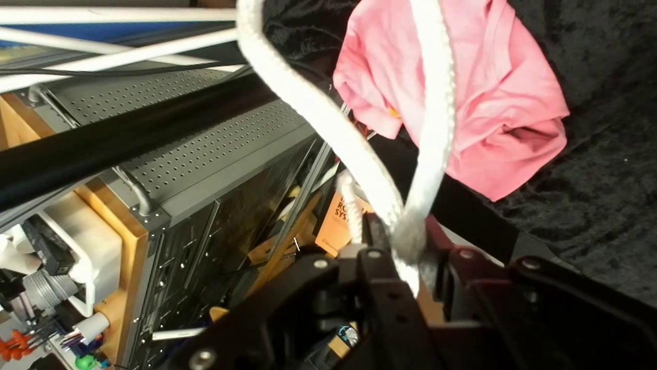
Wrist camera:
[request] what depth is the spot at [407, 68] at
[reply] 36.8 cm
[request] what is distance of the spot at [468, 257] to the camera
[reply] 12.6 cm
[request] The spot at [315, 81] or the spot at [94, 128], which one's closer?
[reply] the spot at [94, 128]
